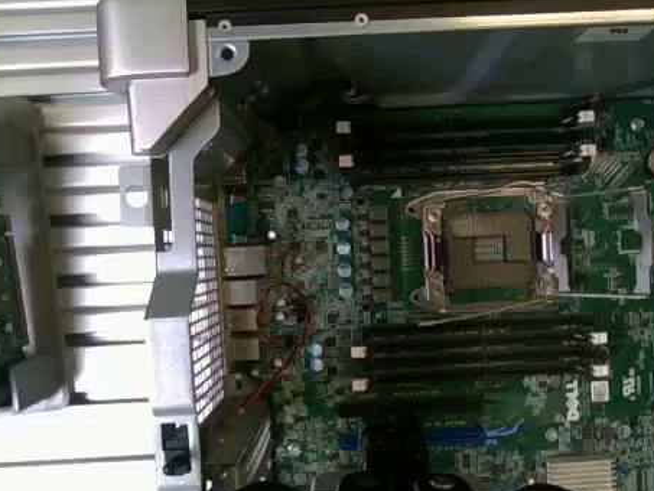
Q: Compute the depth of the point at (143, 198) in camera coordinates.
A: Looks like 227 mm.
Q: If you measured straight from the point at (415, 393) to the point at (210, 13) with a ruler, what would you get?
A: Somewhere around 248 mm.
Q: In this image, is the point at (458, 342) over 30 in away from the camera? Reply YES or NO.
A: NO
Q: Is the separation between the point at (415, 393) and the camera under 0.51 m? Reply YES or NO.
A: YES
